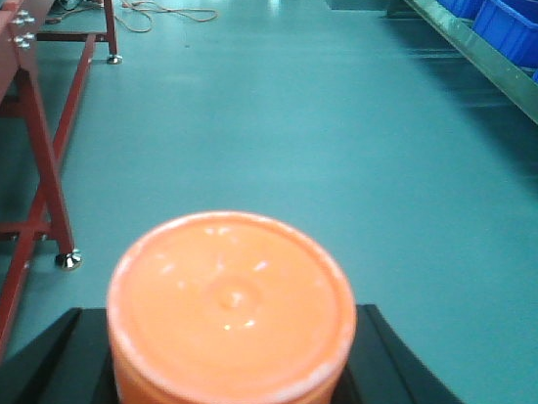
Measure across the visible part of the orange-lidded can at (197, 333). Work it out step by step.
Physical size ~ 4.8 cm
Edge pixels: (108, 333), (355, 333)
Apparent size = 355 - 108 = 247 px
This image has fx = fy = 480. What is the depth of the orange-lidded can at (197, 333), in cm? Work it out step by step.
Depth = focal length * physical size / apparent size = 480 * 4.8 / 247 = 9.3 cm
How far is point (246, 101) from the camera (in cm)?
215.6
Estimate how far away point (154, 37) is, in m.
2.567
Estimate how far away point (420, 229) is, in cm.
164.1
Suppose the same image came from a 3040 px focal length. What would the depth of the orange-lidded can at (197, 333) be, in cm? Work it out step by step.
Depth = focal length * physical size / apparent size = 3040 * 4.8 / 247 = 59.1 cm
